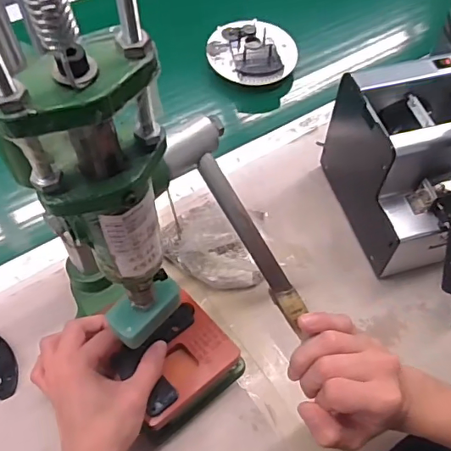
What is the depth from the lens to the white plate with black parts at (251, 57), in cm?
69.6
